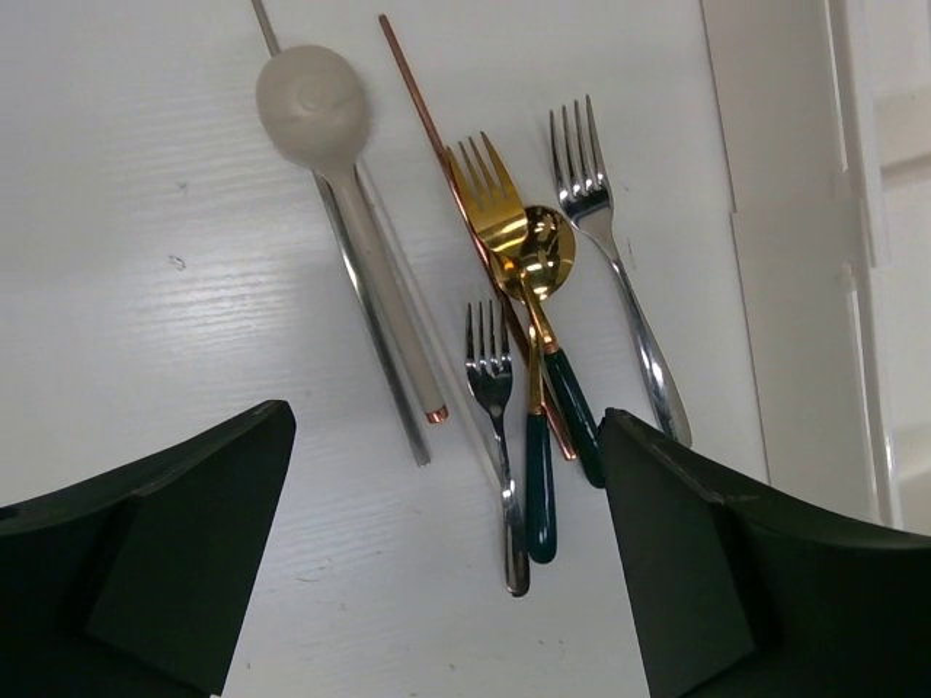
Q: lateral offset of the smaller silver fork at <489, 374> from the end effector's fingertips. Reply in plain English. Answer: Centering the tool tip on the smaller silver fork at <489, 374> calls for a sideways translation of 17 mm to the right.
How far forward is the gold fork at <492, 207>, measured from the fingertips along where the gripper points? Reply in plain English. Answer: For the fingertips to be even with the gold fork at <492, 207>, the arm must advance 133 mm.
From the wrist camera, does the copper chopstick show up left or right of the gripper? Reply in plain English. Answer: The lateral correction needed for the copper chopstick is to the right.
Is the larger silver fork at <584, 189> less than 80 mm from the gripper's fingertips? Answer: no
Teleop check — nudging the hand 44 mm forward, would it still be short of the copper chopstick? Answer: yes
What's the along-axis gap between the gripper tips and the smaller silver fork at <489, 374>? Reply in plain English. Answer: Looking down the gripper's axis, the fingertips are behind the smaller silver fork at <489, 374> by 90 mm.
